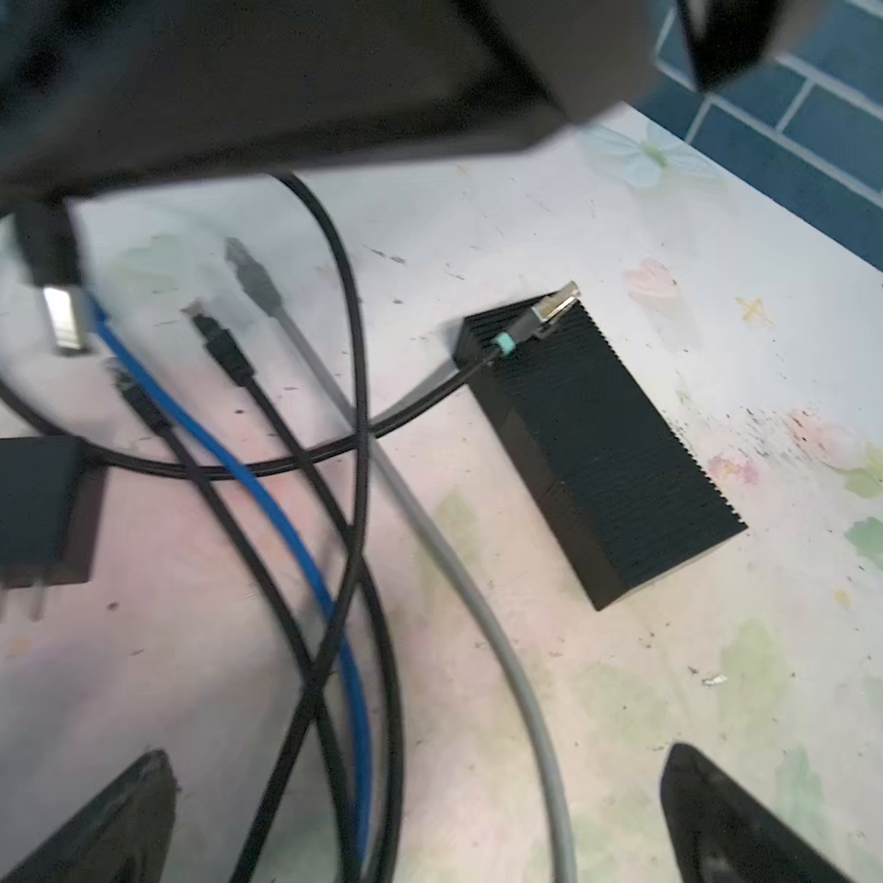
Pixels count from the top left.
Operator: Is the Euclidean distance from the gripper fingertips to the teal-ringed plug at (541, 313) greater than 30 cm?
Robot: Nope
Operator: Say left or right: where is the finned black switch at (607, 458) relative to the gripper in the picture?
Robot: Right
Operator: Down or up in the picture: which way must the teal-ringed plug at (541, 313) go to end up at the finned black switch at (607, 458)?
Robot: Down
